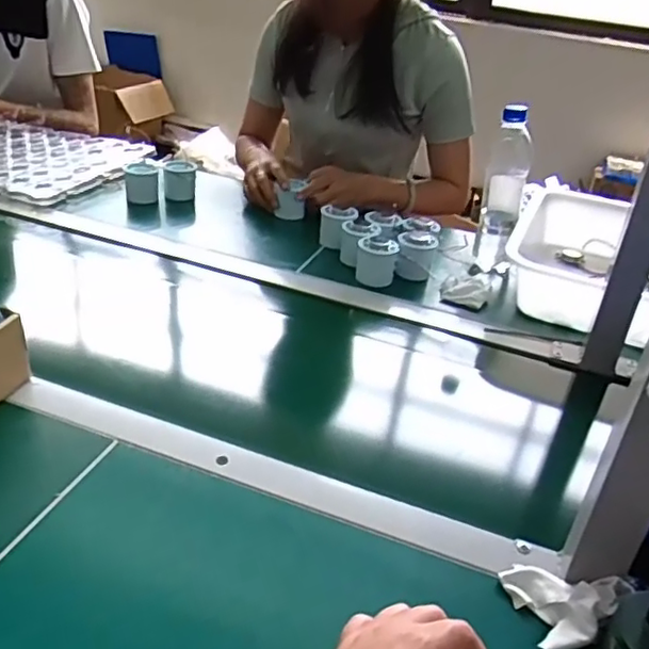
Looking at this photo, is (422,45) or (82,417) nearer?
(82,417)

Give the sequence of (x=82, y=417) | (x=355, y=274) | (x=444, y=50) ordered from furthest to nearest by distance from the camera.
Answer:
1. (x=444, y=50)
2. (x=355, y=274)
3. (x=82, y=417)

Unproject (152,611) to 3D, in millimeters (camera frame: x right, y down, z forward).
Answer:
(-122, 204, 473)

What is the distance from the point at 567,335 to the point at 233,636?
0.587 metres

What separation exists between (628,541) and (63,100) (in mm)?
1583

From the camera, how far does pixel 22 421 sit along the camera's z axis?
603 millimetres

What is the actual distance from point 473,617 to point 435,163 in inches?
35.74

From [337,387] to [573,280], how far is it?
625 millimetres

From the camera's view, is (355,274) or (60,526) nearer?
(60,526)

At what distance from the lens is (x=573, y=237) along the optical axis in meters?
1.070

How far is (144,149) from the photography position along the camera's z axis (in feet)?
4.173

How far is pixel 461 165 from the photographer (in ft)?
3.979

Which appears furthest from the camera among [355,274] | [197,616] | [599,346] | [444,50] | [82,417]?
[444,50]

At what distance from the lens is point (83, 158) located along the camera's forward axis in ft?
3.907

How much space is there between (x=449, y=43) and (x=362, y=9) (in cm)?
15.9

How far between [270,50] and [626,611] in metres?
1.093

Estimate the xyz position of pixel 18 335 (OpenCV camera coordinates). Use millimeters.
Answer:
(-290, 10, 629)

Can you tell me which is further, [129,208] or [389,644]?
[129,208]

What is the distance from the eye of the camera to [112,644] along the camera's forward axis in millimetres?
447

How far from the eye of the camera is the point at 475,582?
0.499 metres

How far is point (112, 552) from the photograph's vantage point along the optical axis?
0.505 m

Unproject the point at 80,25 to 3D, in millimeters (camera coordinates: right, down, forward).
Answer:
(-556, -683, 1503)

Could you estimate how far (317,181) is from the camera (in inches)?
42.25
